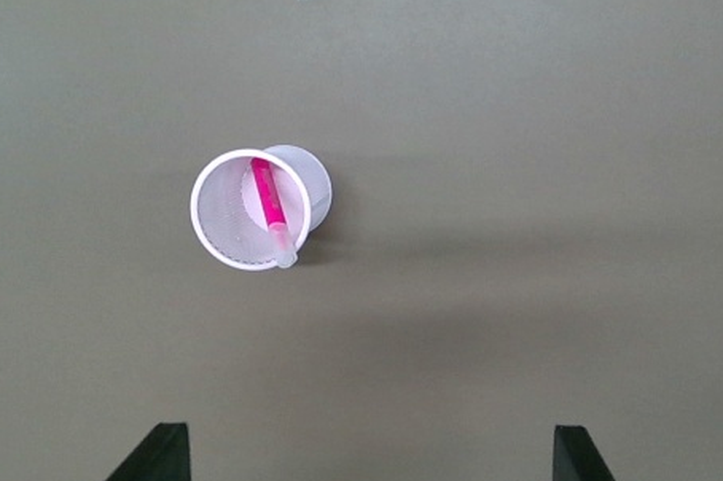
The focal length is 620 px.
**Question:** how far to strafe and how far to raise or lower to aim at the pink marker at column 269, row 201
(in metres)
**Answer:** left by 0.102 and up by 0.038

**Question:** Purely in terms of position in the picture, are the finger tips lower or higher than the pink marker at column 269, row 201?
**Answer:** lower

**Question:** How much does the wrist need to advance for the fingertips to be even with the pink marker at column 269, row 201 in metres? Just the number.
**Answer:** 0.325

